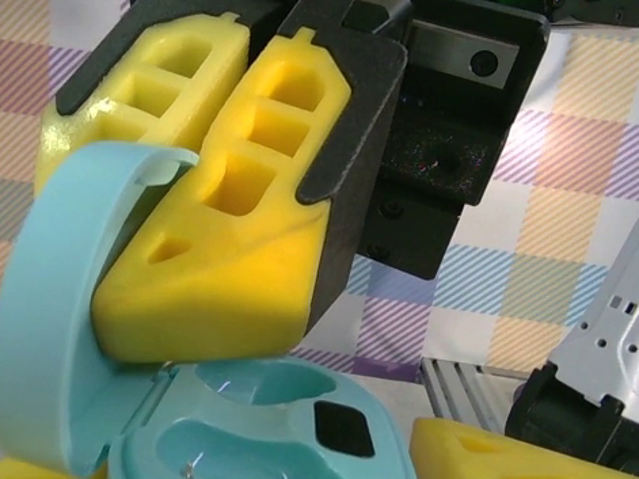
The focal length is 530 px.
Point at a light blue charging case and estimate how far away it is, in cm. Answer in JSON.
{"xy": [266, 463], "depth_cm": 6.8}
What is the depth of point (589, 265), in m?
0.675
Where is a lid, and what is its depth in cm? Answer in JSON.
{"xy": [37, 354], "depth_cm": 5.2}
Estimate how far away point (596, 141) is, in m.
0.633
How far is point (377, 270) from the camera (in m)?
0.698
